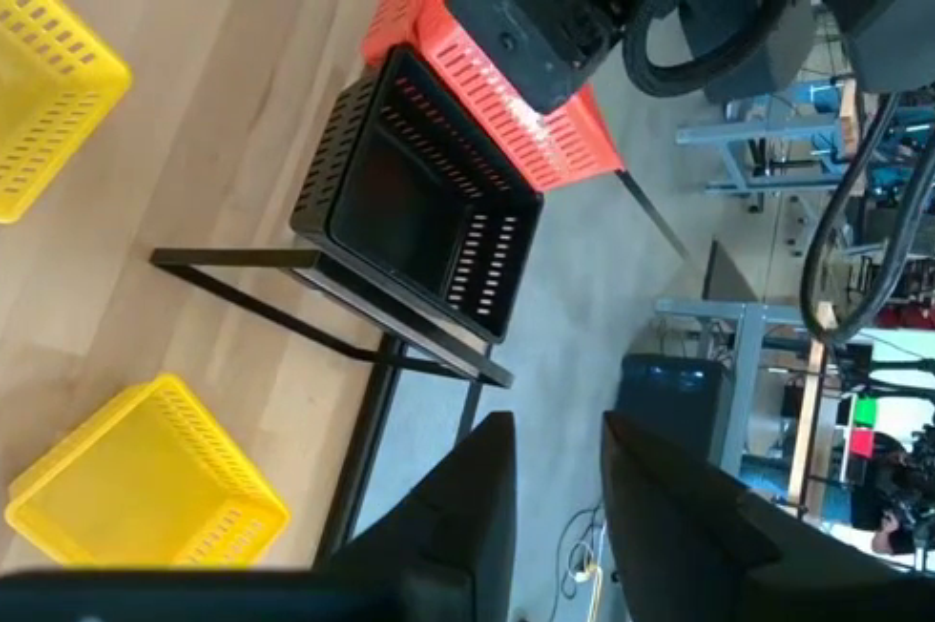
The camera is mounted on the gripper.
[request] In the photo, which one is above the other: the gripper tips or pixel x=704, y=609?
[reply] The gripper tips.
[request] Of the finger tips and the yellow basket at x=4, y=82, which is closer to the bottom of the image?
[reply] The finger tips.
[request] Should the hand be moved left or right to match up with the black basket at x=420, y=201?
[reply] Left.
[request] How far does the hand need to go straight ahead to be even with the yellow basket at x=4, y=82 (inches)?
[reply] 10.9 inches.
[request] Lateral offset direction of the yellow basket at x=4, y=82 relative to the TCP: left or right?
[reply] Left.
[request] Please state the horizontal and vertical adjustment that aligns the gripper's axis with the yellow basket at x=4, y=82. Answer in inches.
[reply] 11.1 inches to the left, 2.8 inches up.
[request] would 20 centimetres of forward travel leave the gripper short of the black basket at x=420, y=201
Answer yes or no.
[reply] Yes.
